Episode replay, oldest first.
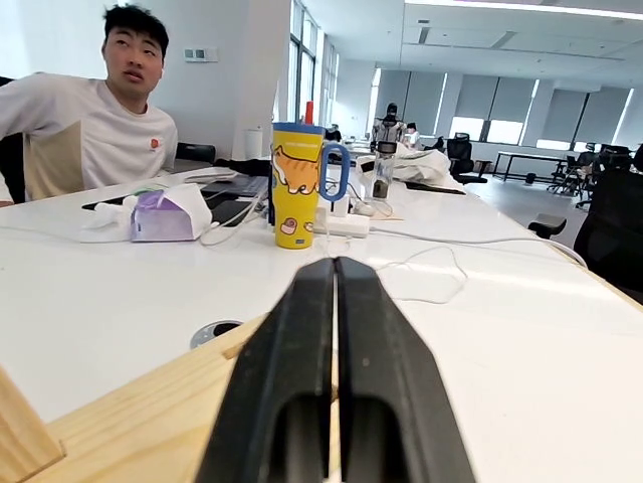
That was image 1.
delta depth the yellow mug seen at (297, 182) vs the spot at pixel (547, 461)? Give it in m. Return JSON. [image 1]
{"result_m": 0.289}
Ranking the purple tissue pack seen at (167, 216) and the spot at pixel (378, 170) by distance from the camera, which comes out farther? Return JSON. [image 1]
{"result": "spot at pixel (378, 170)"}
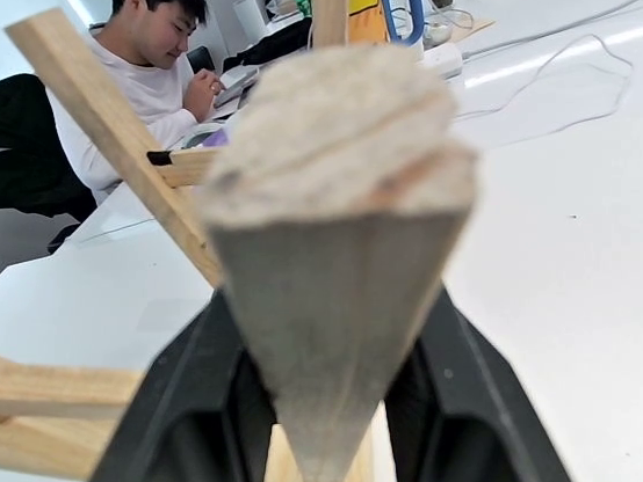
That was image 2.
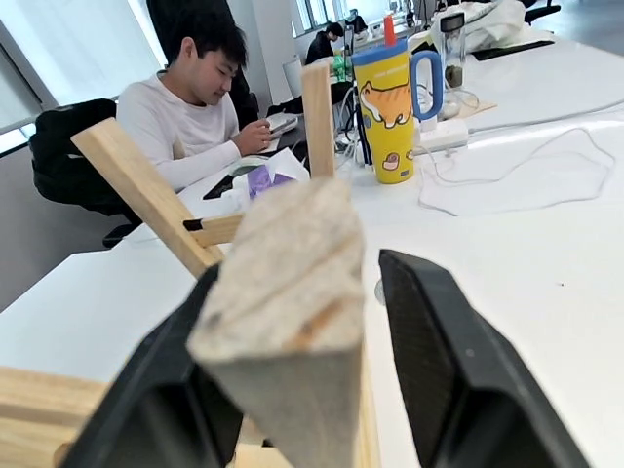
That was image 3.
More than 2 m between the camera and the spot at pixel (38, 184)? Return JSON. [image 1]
{"result": false}
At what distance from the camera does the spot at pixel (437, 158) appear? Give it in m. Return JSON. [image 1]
{"result_m": 1.344}
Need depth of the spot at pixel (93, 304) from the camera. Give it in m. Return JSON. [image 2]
{"result_m": 0.469}
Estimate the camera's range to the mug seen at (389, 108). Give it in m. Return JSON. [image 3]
{"result_m": 0.463}
